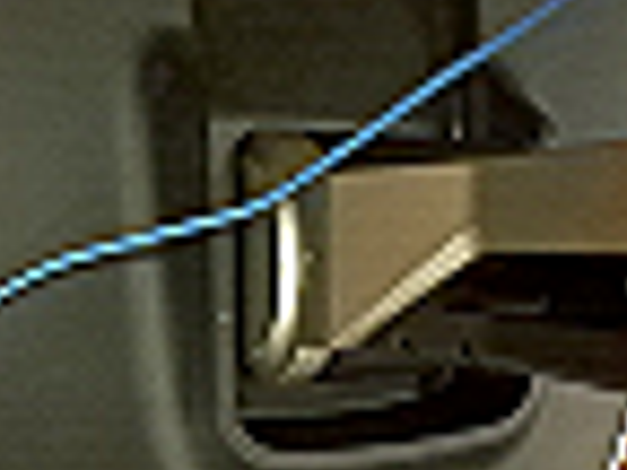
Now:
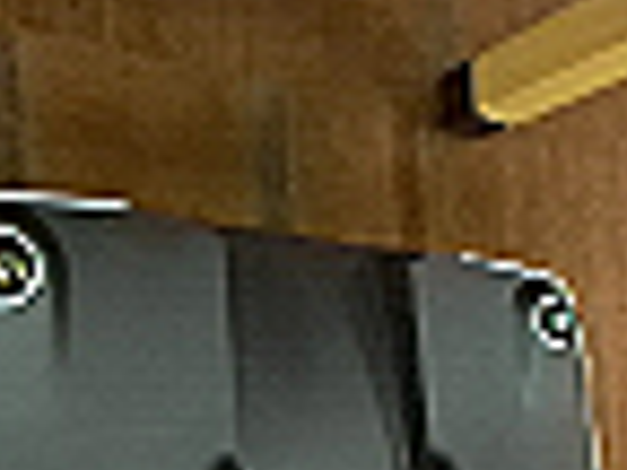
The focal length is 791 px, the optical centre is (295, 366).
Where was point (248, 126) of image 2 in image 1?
out of view
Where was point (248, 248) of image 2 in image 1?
out of view
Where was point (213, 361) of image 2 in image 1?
out of view
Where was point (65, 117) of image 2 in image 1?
out of view
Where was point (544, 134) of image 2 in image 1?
out of view
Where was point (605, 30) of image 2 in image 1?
out of view
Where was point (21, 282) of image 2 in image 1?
out of view
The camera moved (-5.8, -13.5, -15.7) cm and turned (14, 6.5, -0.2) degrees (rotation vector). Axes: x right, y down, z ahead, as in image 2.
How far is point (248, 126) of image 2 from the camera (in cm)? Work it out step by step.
Match in image 1: out of view, so can't triangulate
Estimated depth ≈ 94.2 cm
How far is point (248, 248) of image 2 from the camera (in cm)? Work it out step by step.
Match in image 1: out of view, so can't triangulate
Estimated depth ≈ 66.6 cm
